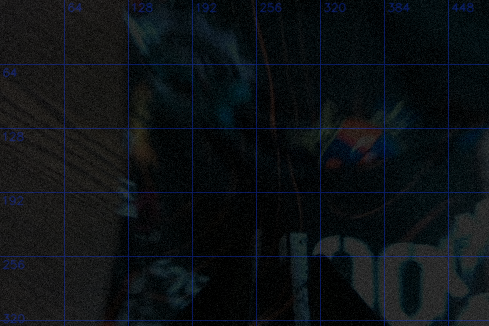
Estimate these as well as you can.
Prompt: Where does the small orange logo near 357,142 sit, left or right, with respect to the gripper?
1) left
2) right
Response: 2

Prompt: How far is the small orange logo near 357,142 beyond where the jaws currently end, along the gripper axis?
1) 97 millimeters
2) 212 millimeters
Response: 1

